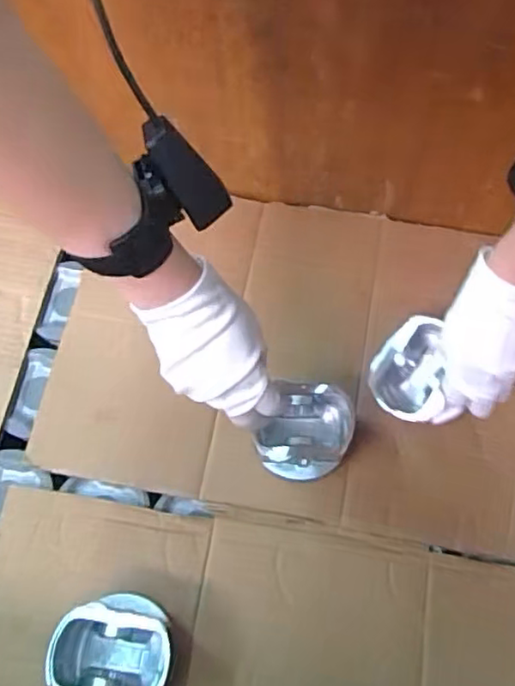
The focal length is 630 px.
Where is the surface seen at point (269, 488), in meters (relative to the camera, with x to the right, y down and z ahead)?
(0.012, 0.138, 0.603)

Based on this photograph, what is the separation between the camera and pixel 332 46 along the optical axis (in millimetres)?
519

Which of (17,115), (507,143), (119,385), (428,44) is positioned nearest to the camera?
(17,115)

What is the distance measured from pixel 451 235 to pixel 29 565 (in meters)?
0.545

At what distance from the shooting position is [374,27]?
497mm

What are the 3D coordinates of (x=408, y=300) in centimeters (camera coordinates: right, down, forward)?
(16.4, -4.6, 68.1)

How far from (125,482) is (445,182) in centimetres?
43.9

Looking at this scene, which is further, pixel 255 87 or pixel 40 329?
pixel 40 329

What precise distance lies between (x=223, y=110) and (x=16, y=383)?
34.3 centimetres

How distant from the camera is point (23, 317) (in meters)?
0.675

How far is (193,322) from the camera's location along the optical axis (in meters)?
0.451

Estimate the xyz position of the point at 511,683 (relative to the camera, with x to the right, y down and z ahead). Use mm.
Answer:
(211, 284, 526)

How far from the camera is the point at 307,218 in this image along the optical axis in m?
0.721

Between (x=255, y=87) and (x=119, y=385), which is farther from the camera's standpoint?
(x=119, y=385)

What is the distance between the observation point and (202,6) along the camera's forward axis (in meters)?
0.510

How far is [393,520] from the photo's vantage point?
590 mm

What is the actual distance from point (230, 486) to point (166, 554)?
0.084 m

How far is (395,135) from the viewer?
589 mm

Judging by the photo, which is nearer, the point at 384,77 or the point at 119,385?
the point at 384,77

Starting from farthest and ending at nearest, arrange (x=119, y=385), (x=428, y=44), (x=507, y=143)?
(x=119, y=385)
(x=507, y=143)
(x=428, y=44)

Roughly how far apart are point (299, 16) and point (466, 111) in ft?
0.541

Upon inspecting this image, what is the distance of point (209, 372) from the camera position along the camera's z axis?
0.468m

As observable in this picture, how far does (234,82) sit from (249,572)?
0.445m
